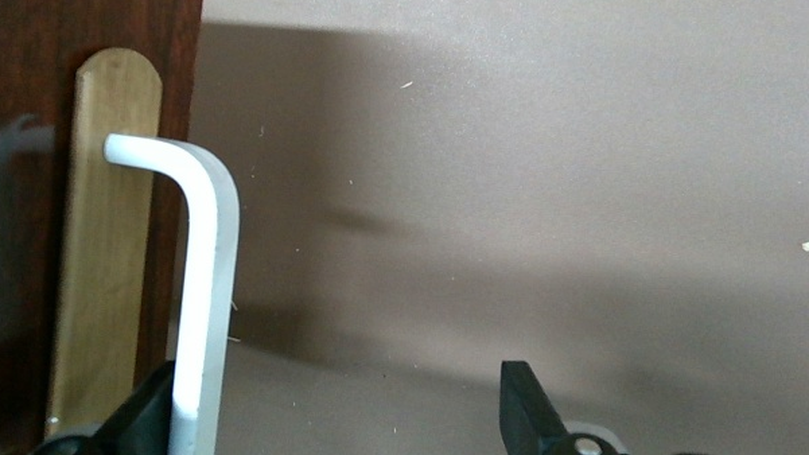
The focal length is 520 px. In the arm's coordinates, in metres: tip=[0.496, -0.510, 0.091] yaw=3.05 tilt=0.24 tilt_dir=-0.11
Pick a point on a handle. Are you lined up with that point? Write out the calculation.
Handle: at (205, 296)
Going straight down, the gripper lands at: (411, 287)
Error right in the image ≈ -0.022 m
Error up in the image ≈ 0.038 m
Image right, in the arm's axes = (cos(yaw), sin(yaw)) = (cos(3.05), sin(3.05)) = (-0.996, 0.091)
Image up, in the arm's axes = (-sin(yaw), cos(yaw)) = (-0.091, -0.996)
Move = error right × image right + error up × image up = -0.022 × (-0.996, 0.091) + 0.038 × (-0.091, -0.996) = (0.018, -0.040) m
New position = tip + move = (0.496, -0.510) + (0.018, -0.040) = (0.514, -0.550) m
Length of the move = √(0.018² + (-0.040)²) = 0.044 m
Lined up (within 0.02 m)? 0.044 ≥ 0.02, so no
